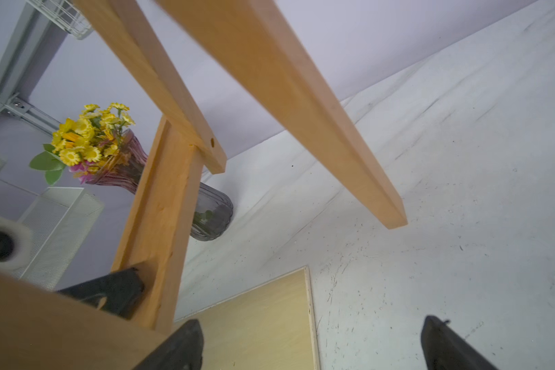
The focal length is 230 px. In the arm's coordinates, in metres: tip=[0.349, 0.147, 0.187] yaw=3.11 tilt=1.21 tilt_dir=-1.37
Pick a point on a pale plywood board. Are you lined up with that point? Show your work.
Pale plywood board: at (261, 362)
Going straight down, the gripper lands at: (410, 368)
Gap right in the picture ≈ -0.175 m
Gap up in the picture ≈ 0.012 m
Picture right, in the arm's axes = (cos(yaw), sin(yaw)) = (cos(3.11), sin(3.11)) = (-1.000, 0.032)
Picture up, in the arm's axes = (-sin(yaw), cos(yaw)) = (-0.032, -1.000)
Move = gap right · picture right + gap up · picture up = -0.175 · (-1.000, 0.032) + 0.012 · (-0.032, -1.000) = (0.175, -0.018) m
Goal = tip + move = (0.349, 0.147) + (0.175, -0.018) = (0.524, 0.129) m
Distance to move = √(0.175² + (-0.018)²) = 0.176 m
Lined up (within 0.02 m)? 0.176 ≥ 0.02, so no
